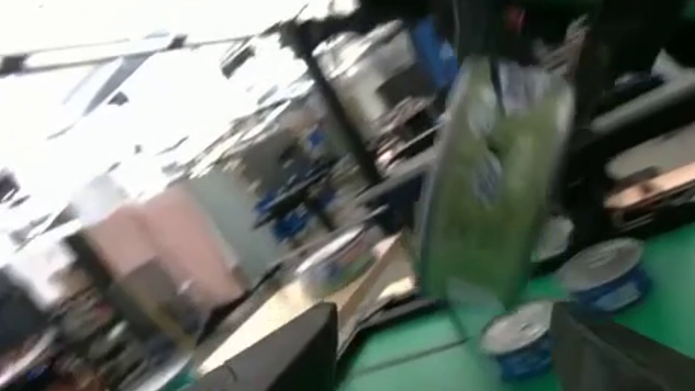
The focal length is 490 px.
The can @ <603, 278> lies ahead of the gripper tips, along the gripper axis, by 322 mm.
With respect to the fingers, the can @ <603, 278> is located on the right.
